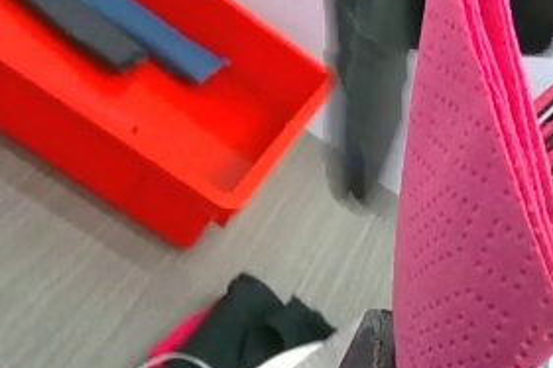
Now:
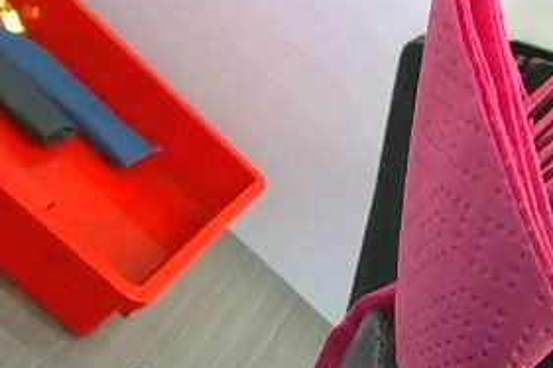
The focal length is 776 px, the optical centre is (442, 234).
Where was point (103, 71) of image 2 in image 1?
out of view
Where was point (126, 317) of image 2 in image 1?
[224, 226]
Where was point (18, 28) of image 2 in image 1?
out of view
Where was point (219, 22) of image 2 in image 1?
out of view
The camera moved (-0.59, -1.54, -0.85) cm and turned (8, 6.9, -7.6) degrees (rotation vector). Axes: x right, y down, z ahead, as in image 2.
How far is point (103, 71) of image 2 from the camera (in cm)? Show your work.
In image 1: out of view, so can't triangulate
Depth by eye ~ 79.0 cm
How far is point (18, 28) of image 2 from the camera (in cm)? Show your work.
In image 1: out of view, so can't triangulate
Depth by eye ~ 76.4 cm
